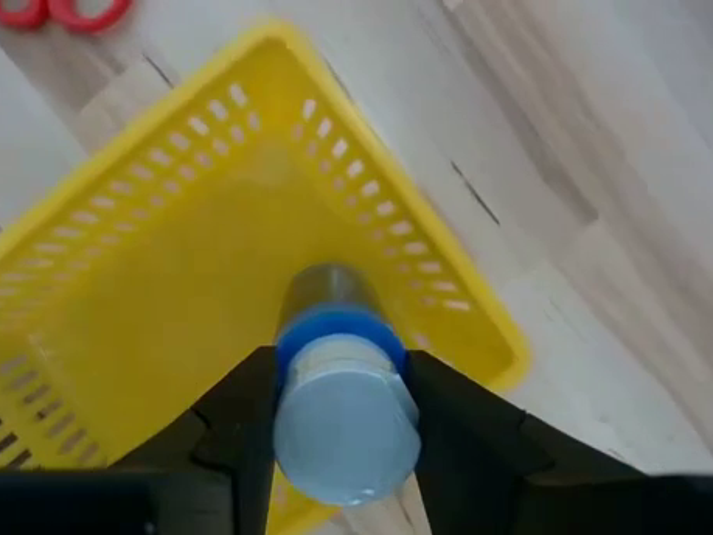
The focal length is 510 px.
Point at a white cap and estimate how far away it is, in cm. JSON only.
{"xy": [347, 442], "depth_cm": 8.8}
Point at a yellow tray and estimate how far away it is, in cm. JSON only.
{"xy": [73, 336], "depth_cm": 18.9}
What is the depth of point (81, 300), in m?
0.19
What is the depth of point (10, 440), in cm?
16.4
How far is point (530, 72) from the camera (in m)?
0.18
